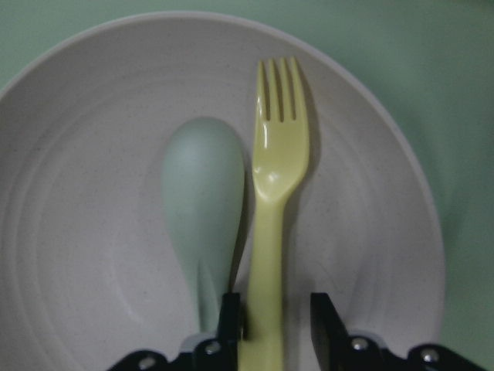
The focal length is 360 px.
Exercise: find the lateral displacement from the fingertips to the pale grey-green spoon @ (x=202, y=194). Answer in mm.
31 millimetres left
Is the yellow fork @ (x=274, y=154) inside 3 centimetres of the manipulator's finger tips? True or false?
false
